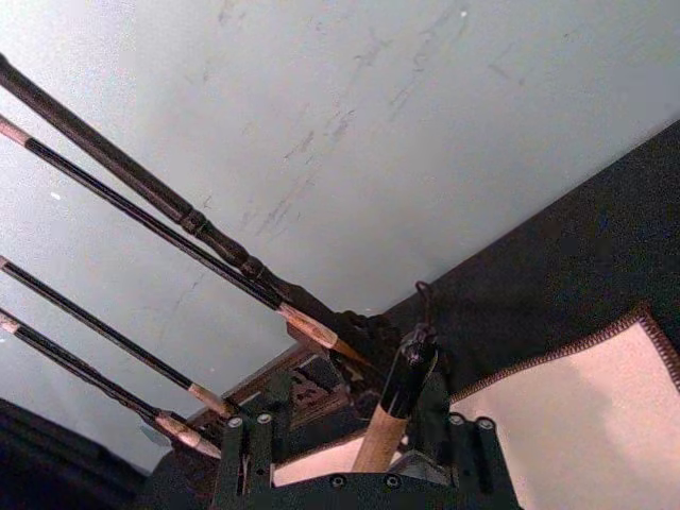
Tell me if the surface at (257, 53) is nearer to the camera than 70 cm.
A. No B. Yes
B.
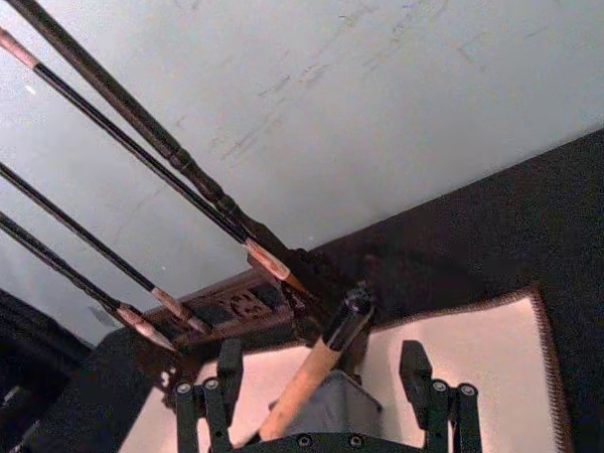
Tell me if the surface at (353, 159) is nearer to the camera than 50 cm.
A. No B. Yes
B.
